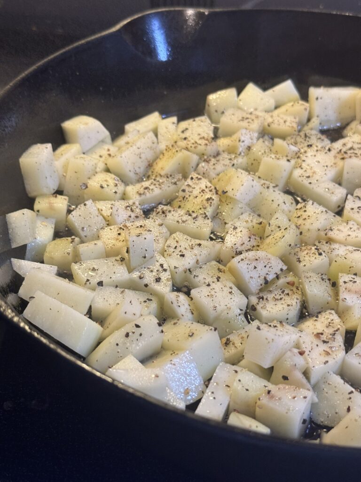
1. How far away from the viewer does the white potato chunk located at (63, 323) sit? No need to be exact.
349 mm.
2. How far off is the white potato chunk located at (63, 323) from point (250, 394)? No need to be exact.
90 mm.
3. i need the depth for point (210, 206)
No need to be exact.
431 mm.
4. Find the distance between point (186, 245) and point (132, 302). No need to be exact.
55 mm.
